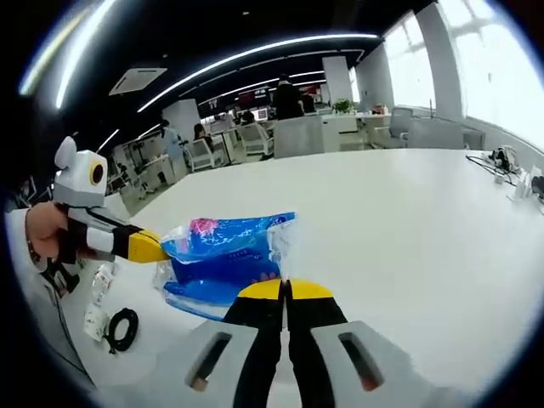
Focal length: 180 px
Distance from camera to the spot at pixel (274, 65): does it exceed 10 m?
No
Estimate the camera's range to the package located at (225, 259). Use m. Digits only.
0.137
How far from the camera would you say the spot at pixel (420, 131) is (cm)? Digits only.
88.6
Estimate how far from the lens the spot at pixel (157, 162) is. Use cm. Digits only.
400.7
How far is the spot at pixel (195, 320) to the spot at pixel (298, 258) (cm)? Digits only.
22.3
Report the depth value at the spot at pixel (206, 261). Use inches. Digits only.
5.5
